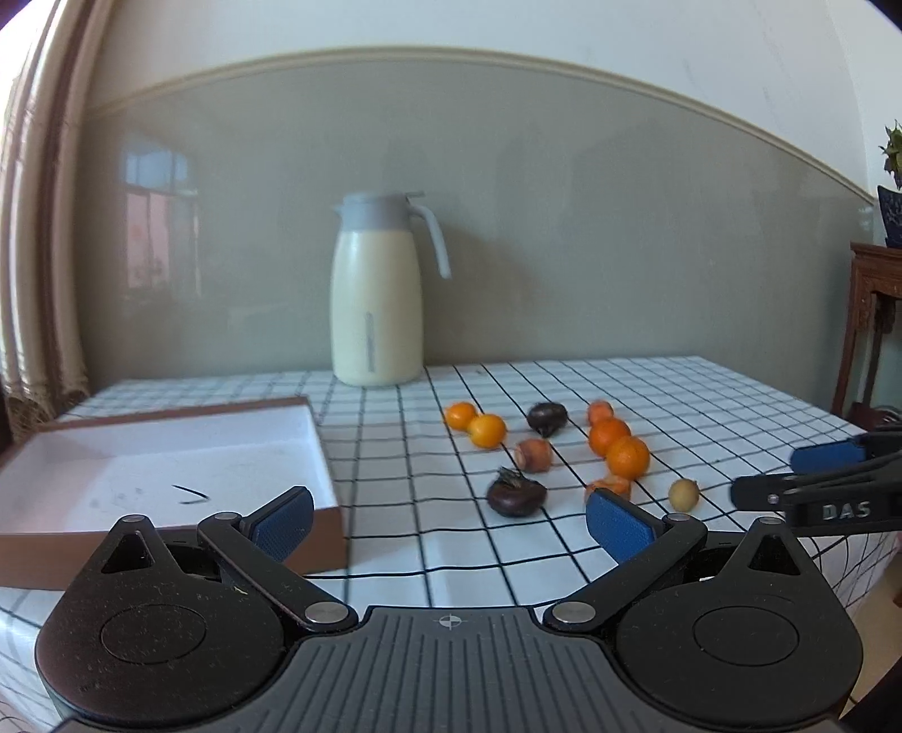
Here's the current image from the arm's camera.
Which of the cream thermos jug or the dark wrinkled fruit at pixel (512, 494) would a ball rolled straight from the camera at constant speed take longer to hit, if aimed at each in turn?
the cream thermos jug
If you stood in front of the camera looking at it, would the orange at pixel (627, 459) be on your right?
no
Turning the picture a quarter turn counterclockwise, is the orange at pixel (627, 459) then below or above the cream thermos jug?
above
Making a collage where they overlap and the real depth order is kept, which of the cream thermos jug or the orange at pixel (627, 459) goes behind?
the cream thermos jug
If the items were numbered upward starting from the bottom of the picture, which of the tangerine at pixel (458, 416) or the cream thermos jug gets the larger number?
the cream thermos jug
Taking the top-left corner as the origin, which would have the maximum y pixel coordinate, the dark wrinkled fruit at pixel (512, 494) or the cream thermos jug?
the dark wrinkled fruit
